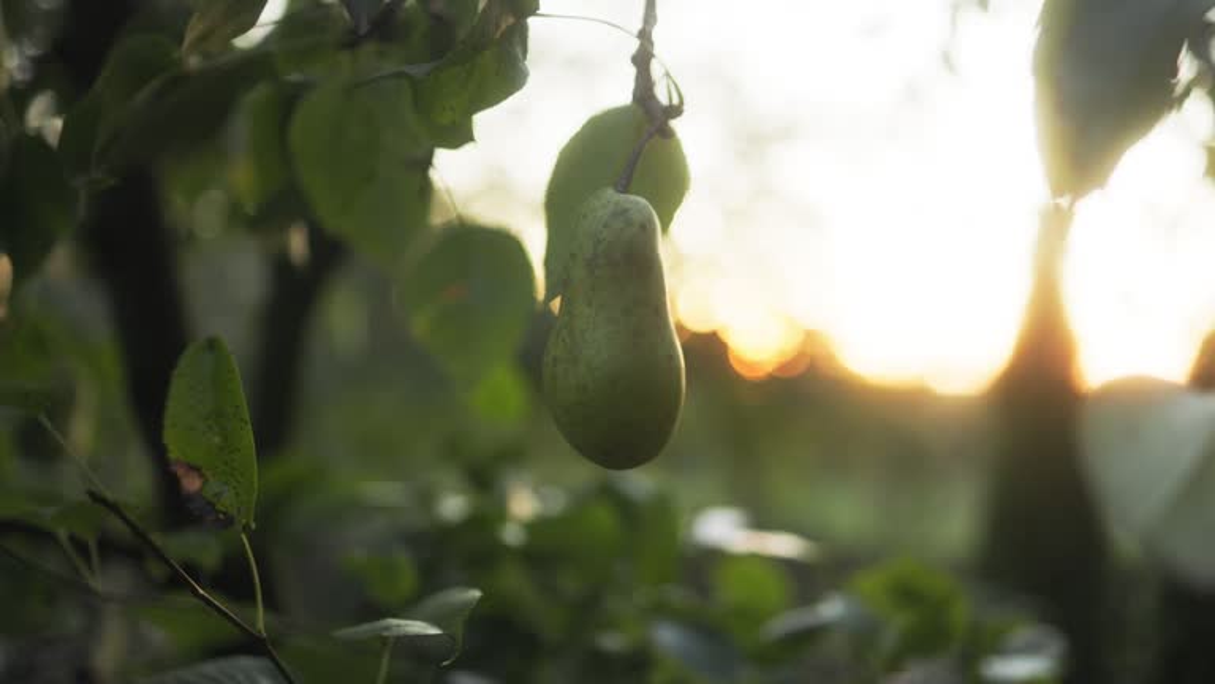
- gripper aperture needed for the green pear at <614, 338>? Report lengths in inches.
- About 1.8 in across.
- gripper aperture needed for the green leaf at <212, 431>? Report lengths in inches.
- About 1.2 in across.
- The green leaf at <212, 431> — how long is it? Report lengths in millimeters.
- 69 mm end to end.
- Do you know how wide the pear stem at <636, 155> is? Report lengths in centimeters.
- Around 0.3 cm, I'd say.
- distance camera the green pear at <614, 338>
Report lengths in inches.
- About 25.6 in from the camera.
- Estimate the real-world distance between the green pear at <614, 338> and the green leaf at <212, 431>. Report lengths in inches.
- The distance is about 6.0 in.
